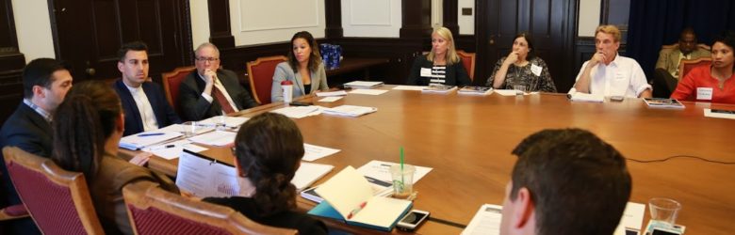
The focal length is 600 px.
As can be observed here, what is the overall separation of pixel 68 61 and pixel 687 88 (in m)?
4.23

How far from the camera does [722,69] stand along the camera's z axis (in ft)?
11.9

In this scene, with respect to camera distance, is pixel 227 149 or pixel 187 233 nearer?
pixel 187 233

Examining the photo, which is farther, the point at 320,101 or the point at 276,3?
the point at 276,3

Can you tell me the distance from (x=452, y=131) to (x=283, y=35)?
3823 mm

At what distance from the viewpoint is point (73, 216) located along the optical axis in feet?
5.63

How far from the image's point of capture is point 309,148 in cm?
251

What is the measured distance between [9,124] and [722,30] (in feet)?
19.1

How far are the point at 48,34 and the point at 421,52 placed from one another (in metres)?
3.75

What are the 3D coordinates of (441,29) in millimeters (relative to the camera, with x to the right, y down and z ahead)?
(553, -658, 4449)

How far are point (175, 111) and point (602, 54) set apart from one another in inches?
108

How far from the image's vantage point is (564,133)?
1.07 meters

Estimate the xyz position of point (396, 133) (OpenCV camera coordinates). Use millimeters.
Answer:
(134, 73, 2785)

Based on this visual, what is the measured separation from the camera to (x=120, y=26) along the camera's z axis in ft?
15.3

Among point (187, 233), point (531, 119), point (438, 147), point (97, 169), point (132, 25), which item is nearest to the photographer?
point (187, 233)

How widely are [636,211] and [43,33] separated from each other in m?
3.99

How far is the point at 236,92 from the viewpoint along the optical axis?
3.97m

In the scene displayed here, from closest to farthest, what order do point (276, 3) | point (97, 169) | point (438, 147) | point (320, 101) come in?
1. point (97, 169)
2. point (438, 147)
3. point (320, 101)
4. point (276, 3)

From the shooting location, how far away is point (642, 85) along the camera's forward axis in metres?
3.84

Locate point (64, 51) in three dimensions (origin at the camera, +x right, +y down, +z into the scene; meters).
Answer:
(-2.17, -0.48, 4.27)

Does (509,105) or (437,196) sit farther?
(509,105)

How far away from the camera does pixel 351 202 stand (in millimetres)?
1734

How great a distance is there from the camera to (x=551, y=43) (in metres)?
6.51
